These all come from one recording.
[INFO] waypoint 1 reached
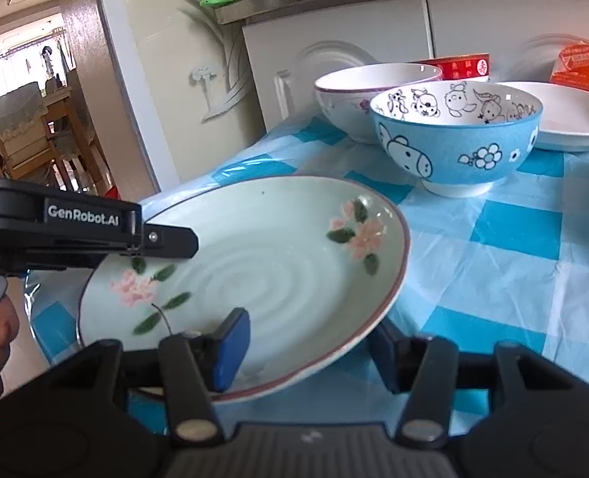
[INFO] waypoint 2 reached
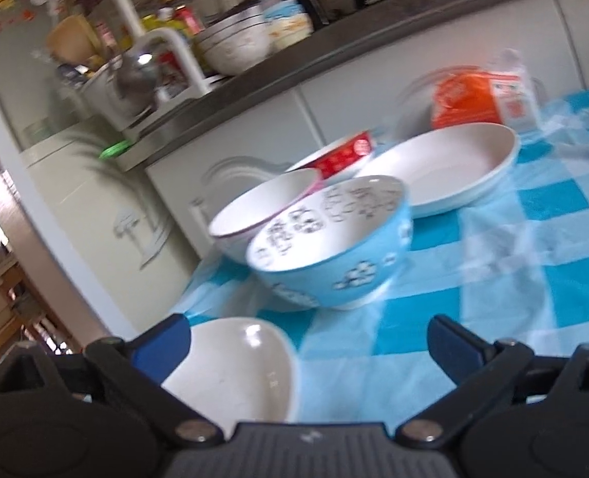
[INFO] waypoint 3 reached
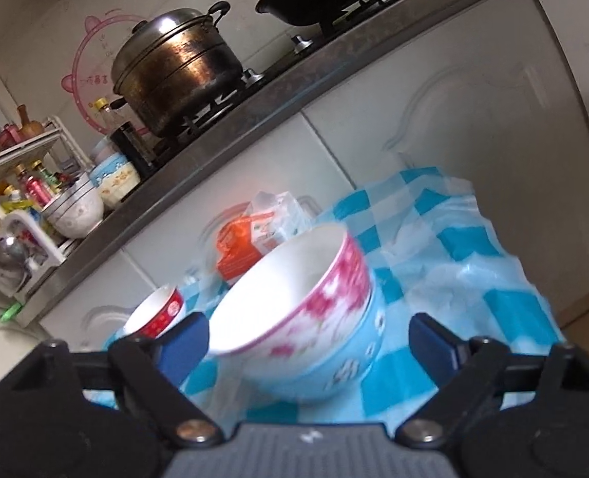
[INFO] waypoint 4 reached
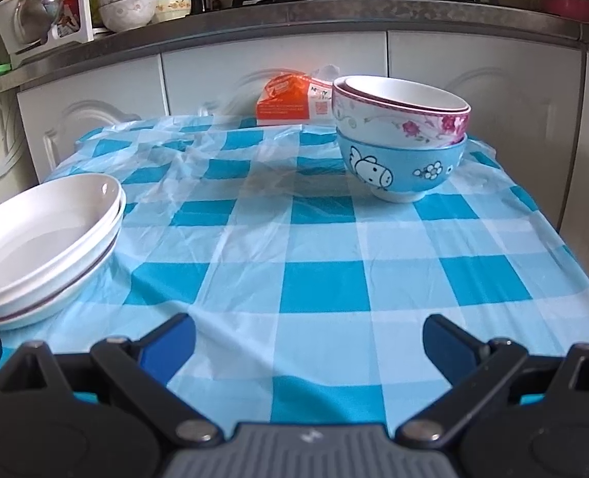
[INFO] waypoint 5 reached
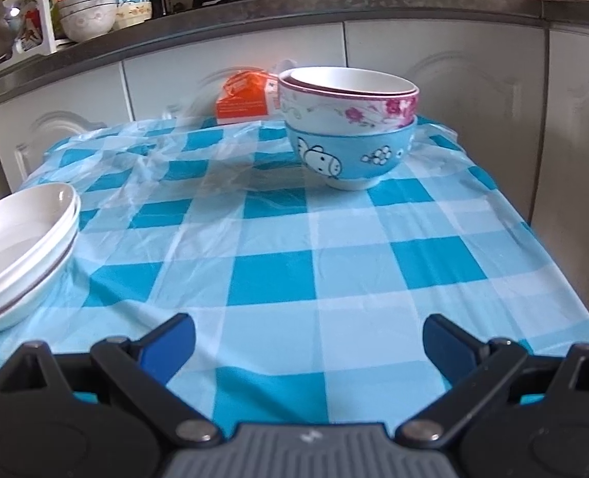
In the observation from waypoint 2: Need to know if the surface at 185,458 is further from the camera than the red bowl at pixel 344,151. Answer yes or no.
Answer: no
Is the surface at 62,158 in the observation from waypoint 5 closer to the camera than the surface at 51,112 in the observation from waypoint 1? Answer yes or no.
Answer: yes
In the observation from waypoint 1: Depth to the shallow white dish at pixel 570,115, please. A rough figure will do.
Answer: 30 centimetres
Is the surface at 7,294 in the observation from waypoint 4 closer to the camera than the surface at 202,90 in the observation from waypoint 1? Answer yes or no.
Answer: yes
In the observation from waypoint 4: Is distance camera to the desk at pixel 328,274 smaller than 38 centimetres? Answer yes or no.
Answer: yes
